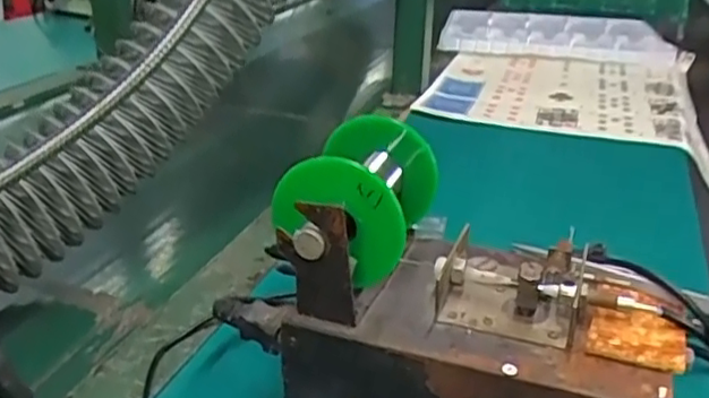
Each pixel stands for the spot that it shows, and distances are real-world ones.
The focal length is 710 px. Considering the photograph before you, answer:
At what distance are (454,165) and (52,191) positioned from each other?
0.576m

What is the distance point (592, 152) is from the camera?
83.0 centimetres

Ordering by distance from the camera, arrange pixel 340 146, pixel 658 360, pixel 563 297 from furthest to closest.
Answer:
pixel 340 146, pixel 563 297, pixel 658 360

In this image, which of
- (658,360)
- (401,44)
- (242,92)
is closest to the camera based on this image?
(658,360)

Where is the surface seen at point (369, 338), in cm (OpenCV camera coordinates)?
(0.7, 6.6, 33.4)

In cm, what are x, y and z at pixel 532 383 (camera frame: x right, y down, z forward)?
(7.7, 8.0, 30.6)

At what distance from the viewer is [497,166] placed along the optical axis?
90.9cm

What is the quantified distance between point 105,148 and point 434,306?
0.249 m

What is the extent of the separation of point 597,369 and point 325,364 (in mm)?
126

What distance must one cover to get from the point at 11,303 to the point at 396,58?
573 mm

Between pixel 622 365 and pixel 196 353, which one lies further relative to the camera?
pixel 196 353

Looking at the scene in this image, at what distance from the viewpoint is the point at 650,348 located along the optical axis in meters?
0.317

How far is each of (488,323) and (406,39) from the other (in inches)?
22.91

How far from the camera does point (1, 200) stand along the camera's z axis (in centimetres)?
43.1

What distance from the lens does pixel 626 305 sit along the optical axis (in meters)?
0.335

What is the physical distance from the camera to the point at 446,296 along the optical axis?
0.357m

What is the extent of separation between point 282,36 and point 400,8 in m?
0.751

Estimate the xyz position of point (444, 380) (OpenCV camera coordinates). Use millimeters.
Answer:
(41, 83, 323)

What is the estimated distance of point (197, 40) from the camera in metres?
0.491

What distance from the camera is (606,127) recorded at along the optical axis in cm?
81.4

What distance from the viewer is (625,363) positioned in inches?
12.43

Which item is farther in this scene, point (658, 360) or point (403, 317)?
point (403, 317)

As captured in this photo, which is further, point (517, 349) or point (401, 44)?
point (401, 44)
